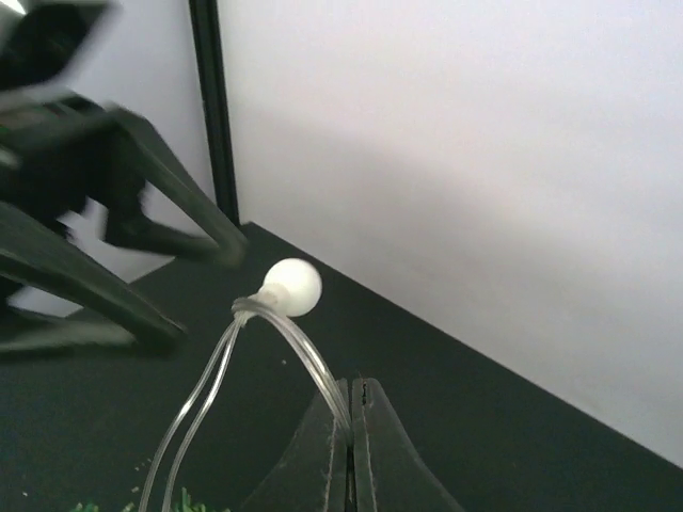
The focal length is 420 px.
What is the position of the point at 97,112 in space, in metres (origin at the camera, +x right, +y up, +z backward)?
(-0.105, 0.064, -0.182)

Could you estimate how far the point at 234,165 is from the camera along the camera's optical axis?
0.73 m

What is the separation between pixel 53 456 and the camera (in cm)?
42.4

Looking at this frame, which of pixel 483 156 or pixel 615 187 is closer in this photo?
pixel 615 187

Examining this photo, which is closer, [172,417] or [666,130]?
[666,130]

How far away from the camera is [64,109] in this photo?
17.2 cm

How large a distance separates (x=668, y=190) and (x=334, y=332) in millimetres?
397

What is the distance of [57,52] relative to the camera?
139 mm

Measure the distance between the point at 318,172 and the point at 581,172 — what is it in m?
0.34

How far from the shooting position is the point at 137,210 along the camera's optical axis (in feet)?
0.68

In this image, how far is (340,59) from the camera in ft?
1.62

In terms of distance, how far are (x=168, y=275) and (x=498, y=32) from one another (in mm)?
545

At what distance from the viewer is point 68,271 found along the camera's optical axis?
0.407 feet

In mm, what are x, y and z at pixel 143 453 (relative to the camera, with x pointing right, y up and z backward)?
(-202, -205, -431)

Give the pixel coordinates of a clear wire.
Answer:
(316,366)

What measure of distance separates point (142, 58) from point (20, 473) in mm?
508

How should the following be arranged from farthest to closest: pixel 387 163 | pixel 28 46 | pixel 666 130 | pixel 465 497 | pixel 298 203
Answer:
pixel 298 203 → pixel 387 163 → pixel 465 497 → pixel 666 130 → pixel 28 46

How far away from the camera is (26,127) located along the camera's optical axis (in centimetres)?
15.3
